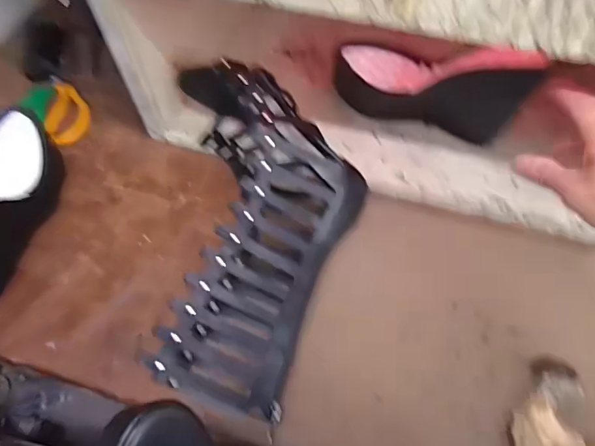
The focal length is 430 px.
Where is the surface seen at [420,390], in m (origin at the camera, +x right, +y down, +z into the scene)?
(0.115, 0.157, 0.407)

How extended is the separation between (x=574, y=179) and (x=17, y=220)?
0.53 m

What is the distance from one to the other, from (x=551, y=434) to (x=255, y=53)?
57.1 centimetres

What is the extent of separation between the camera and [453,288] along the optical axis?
0.45m

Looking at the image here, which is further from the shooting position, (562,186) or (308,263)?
(308,263)

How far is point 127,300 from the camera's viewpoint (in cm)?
45.5

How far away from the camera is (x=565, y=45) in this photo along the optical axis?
12.22 inches

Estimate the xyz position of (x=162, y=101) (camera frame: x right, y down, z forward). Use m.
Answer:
(-0.159, -0.144, 0.513)

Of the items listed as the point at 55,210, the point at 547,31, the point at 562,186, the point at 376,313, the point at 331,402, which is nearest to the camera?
the point at 547,31

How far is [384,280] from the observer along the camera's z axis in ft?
1.50

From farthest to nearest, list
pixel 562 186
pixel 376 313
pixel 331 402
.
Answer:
pixel 376 313 > pixel 331 402 > pixel 562 186

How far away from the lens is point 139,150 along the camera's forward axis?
540mm

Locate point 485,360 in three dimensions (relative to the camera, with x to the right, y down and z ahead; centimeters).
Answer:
(18.1, 13.3, 41.7)

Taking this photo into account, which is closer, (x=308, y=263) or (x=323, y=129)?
(x=308, y=263)

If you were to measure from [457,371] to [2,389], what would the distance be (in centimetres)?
113.5

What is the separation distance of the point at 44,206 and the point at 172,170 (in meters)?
0.15

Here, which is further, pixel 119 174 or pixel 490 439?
pixel 119 174

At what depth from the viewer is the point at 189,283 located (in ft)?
1.33

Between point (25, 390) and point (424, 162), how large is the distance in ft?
3.72

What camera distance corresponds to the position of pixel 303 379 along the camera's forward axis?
15.92 inches

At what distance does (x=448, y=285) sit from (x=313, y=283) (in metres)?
0.14

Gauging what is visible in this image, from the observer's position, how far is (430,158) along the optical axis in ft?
1.74

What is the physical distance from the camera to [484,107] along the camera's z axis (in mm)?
511
